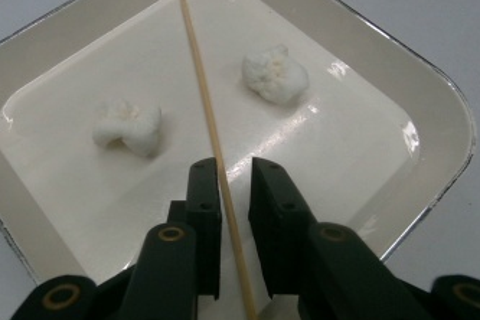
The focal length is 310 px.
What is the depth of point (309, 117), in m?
0.13
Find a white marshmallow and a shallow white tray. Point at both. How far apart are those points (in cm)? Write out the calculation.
White marshmallow: pixel (274, 75), depth ≈ 12.1 cm
Shallow white tray: pixel (371, 141), depth ≈ 12.3 cm
Gap across the image ≈ 4.6 cm
Depth gap = 12.3 − 12.1 = 0.2 cm
Distance = √(gap across the image² + depth gap²) = √(4.6² + 0.2²) = 4.6 cm
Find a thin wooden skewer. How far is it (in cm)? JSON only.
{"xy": [241, 264], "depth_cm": 10.7}
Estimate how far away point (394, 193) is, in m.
0.11
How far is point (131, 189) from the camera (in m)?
0.12
